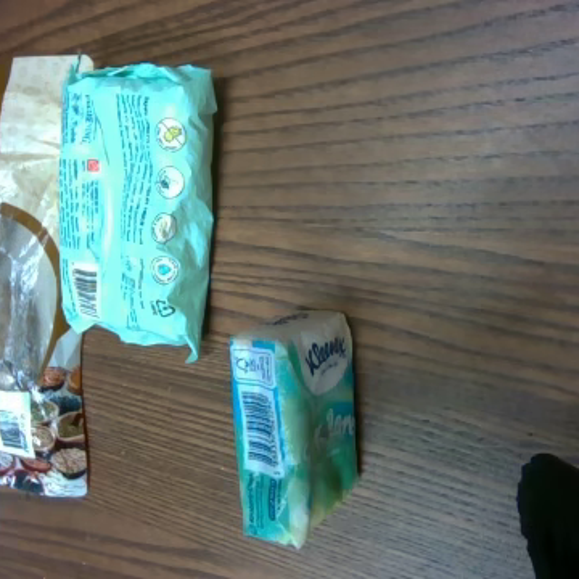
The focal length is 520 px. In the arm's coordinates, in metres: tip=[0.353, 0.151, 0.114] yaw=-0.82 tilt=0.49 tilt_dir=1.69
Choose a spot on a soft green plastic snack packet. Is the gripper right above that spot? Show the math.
Soft green plastic snack packet: at (137, 219)
Where the gripper would land: (393, 335)
Offset right in the image ≈ -0.103 m
Offset up in the image ≈ 0.044 m
Image right, in the arm's axes = (cos(yaw), sin(yaw)) = (cos(-0.82), sin(-0.82)) = (0.682, -0.731)
Image up, in the arm's axes = (-sin(yaw), cos(yaw)) = (0.731, 0.682)
Move = offset right * image right + offset up * image up = -0.103 * (0.682, -0.731) + 0.044 * (0.731, 0.682) = (-0.038, 0.105) m
Target = tip + move = (0.353, 0.151) + (-0.038, 0.105) = (0.315, 0.256) m
Distance to move = sqrt((-0.038)^2 + 0.105^2) = 0.112 m
Lined up (within 0.02 m)? 0.112 >= 0.02, so no
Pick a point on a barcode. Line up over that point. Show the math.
Barcode: at (259, 396)
Where the gripper would land: (393, 335)
Offset right in the image ≈ -0.034 m
Offset up in the image ≈ -0.013 m
Image right, in the arm's axes = (cos(yaw), sin(yaw)) = (cos(-0.82), sin(-0.82)) = (0.682, -0.731)
Image up, in the arm's axes = (-sin(yaw), cos(yaw)) = (0.731, 0.682)
Move = offset right * image right + offset up * image up = -0.034 * (0.682, -0.731) + (-0.013) * (0.731, 0.682) = (-0.033, 0.016) m
Target = tip + move = (0.353, 0.151) + (-0.033, 0.016) = (0.320, 0.167) m
Distance to move = sqrt((-0.033)^2 + 0.016^2) = 0.037 m
Lined up before the move (within 0.02 m)? 0.037 >= 0.02, so no
